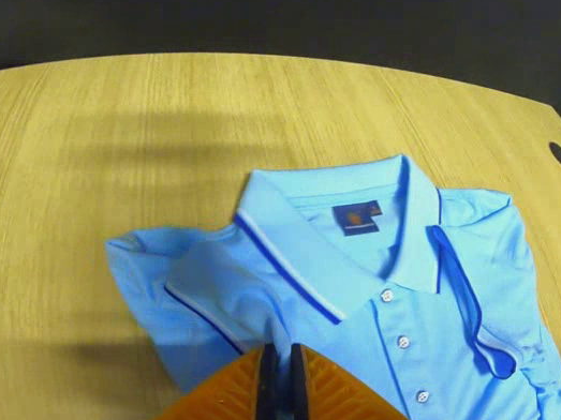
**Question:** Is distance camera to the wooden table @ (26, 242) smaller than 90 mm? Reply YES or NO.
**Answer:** NO

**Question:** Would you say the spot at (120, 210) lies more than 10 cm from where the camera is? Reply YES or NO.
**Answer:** YES

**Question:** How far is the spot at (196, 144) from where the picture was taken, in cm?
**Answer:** around 24.3 cm

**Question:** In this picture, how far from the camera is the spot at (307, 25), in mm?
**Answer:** around 295 mm

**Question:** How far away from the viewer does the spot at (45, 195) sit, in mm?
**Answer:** around 195 mm

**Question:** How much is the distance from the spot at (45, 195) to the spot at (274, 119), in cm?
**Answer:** around 18.9 cm

